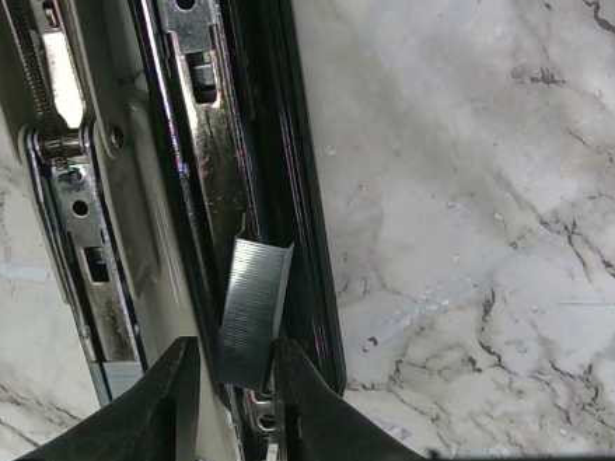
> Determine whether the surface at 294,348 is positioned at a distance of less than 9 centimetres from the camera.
Nope
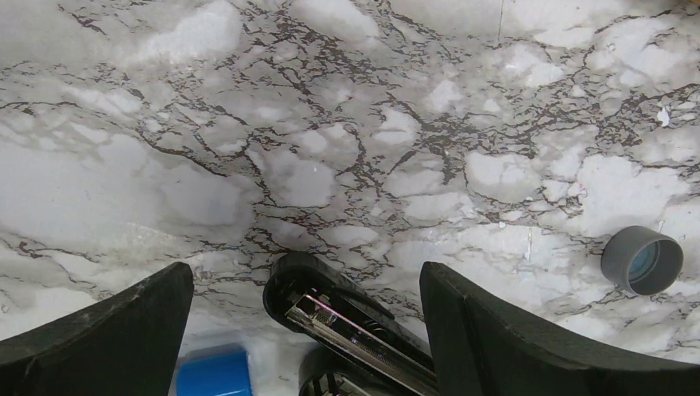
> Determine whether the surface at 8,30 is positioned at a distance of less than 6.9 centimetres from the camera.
Nope
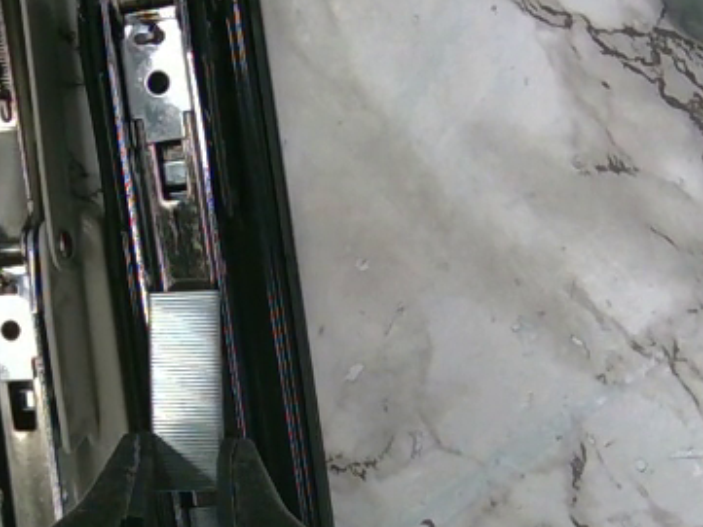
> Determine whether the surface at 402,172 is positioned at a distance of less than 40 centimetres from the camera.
Yep
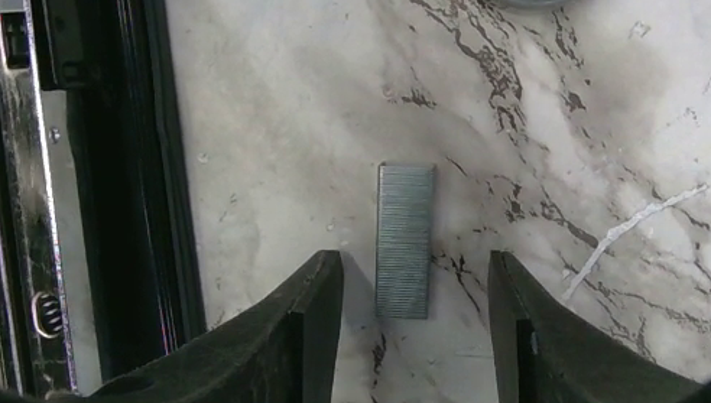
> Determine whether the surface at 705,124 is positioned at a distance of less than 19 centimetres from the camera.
Yep
